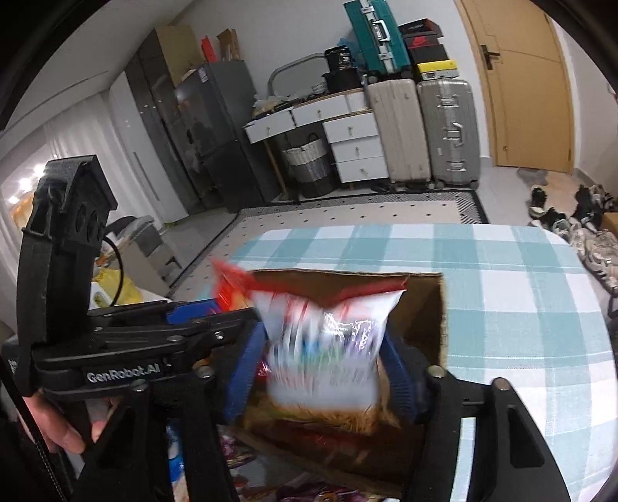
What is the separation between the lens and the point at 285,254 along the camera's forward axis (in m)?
0.457

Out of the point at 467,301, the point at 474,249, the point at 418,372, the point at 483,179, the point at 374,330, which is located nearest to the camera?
the point at 418,372

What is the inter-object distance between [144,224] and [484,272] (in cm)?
191.4

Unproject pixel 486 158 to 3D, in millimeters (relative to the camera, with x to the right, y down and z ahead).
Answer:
(1390, -915, 1469)

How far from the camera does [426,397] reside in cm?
6.4

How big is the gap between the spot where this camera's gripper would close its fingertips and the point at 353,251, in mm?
284

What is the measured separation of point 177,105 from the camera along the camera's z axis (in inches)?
61.87

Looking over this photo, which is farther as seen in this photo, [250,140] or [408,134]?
[250,140]

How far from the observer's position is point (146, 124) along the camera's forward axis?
178.3cm

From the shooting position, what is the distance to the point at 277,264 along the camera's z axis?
441 millimetres

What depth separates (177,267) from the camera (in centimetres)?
163.2

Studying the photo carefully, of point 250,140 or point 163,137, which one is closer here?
point 250,140

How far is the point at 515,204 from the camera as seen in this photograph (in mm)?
1030

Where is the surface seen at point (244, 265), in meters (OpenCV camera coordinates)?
(-0.157, -0.005, 0.476)

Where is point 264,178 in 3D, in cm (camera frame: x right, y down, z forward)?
(-48.8, -77.3, 192.8)

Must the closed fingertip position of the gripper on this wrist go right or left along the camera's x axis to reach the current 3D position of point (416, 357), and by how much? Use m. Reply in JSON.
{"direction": "right", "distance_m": 0.036}

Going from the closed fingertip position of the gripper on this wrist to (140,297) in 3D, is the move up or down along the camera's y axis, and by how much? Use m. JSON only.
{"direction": "down", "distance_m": 0.078}

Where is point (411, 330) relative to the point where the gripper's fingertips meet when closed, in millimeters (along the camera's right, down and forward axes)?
(89, 26, 89)

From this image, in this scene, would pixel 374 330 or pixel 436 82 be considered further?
pixel 436 82

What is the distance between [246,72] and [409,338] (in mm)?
2403

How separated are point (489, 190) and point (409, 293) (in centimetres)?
157.1

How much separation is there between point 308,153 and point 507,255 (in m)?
1.594

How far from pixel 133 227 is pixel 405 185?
2006 mm

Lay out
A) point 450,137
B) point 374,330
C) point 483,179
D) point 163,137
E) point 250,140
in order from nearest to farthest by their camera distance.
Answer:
point 374,330 → point 450,137 → point 483,179 → point 250,140 → point 163,137

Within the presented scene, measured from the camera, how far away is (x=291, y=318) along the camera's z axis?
0.339 ft

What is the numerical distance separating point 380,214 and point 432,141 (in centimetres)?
59.7

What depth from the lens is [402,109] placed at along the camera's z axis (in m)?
1.138
